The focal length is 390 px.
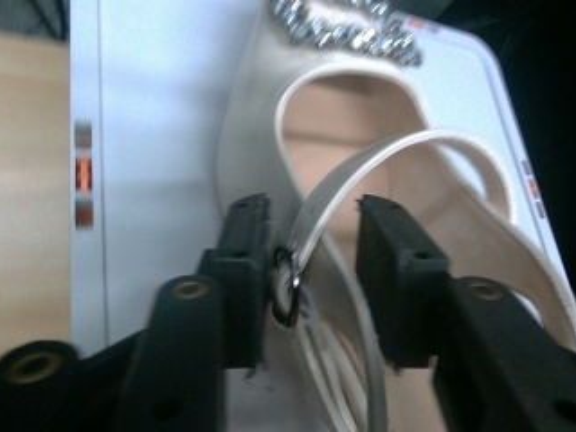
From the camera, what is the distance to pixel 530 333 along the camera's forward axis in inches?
2.41

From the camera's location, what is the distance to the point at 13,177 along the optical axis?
266 mm

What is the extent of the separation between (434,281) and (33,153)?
297mm

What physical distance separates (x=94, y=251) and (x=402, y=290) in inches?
3.78

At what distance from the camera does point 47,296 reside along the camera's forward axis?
254 millimetres

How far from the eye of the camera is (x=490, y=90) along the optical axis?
0.795 ft

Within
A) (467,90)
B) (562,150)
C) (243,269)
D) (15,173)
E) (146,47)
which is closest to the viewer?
(243,269)

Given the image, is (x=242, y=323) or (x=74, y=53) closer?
(x=242, y=323)

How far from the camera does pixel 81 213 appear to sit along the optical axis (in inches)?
4.88

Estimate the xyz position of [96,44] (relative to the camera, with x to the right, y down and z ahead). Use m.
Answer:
(-0.070, -0.063, 0.139)

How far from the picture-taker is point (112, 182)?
0.132m

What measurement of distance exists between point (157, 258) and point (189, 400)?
0.091 meters

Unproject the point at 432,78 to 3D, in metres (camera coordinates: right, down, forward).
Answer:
(0.082, -0.079, 0.224)

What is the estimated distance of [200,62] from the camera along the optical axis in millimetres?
163

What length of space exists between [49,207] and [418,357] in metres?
0.274

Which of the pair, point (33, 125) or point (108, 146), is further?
point (33, 125)

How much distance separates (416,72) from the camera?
0.220 m
